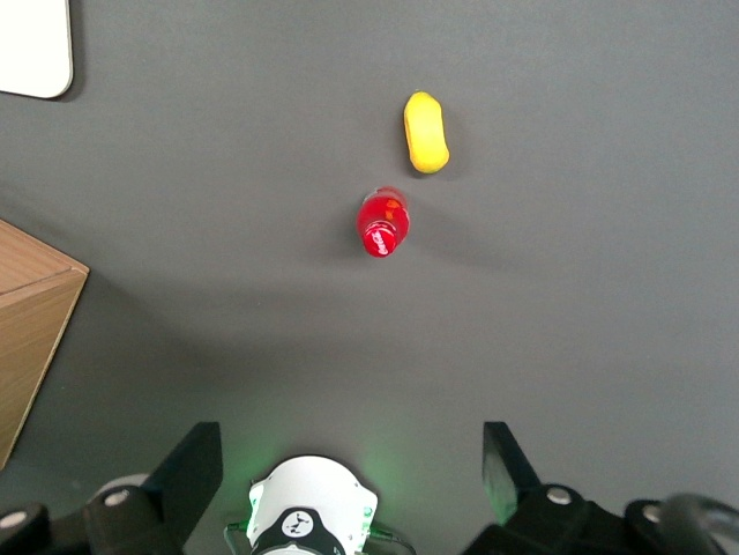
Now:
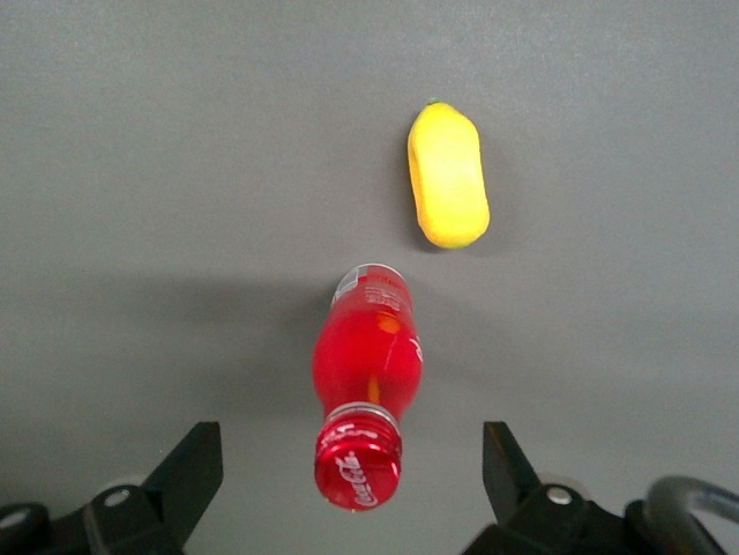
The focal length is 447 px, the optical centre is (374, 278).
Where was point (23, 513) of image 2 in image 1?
on the gripper
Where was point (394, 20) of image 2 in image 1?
[395, 44]
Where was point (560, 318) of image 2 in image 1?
[495, 218]
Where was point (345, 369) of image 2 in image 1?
[372, 215]
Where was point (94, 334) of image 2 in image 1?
[221, 230]
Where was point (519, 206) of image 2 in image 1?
[469, 150]
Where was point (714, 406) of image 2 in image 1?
[591, 274]
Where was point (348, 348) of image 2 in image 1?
[373, 209]
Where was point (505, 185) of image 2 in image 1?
[460, 138]
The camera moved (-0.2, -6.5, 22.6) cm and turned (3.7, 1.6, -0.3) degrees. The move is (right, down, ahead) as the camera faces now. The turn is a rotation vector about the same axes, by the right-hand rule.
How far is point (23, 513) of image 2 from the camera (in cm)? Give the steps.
Same point in image 1: it moves with the camera, so can't triangulate
Estimated depth ≈ 9.2 cm
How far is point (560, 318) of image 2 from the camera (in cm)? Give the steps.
Same point in image 1: (495, 218)
Lens distortion: small
With the camera's turn undone = (495, 218) rotated by (-3.7, -1.6, 0.3) degrees = (481, 248)
Disparity in x = 481 − 560 = -79 px
Pixels from centre = 481 − 374 = 107 px
Depth = (focal length × move right − pixels from centre × move ahead) ÷ disparity = (447 × (-0.2) − 107 × 22.6) ÷ (-79) = (-89.4 − 2418.2) ÷ (-79) = -2507.6 ÷ (-79) = 31.7 cm
